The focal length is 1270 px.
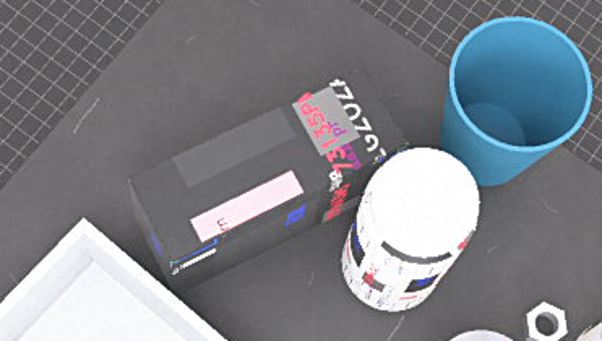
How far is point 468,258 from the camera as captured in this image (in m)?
0.87

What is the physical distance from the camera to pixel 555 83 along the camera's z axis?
0.84m

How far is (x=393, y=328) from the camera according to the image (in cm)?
85.1

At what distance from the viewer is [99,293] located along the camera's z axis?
0.84 meters

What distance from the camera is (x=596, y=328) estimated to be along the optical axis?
0.80 meters
